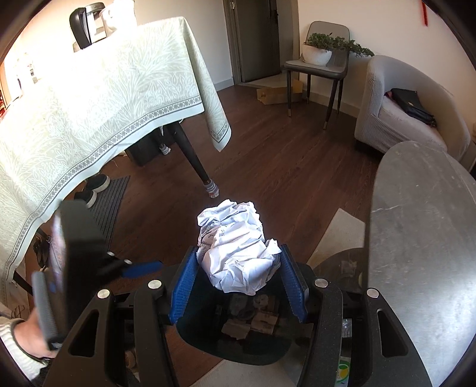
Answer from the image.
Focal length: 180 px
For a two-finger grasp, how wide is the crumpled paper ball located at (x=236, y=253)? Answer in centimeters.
4.2
